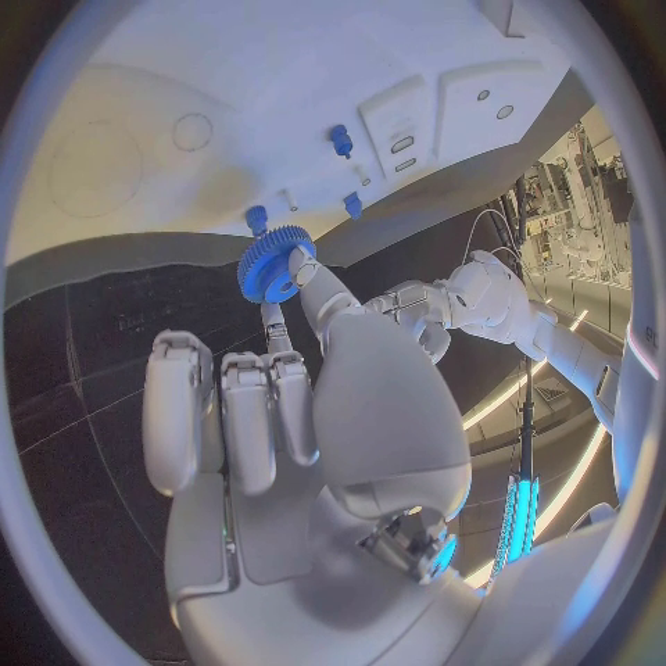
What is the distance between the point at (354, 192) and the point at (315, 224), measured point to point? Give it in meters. 0.074m.
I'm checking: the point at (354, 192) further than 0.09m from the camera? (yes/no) Yes.
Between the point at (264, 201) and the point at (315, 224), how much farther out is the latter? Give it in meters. 0.102m.
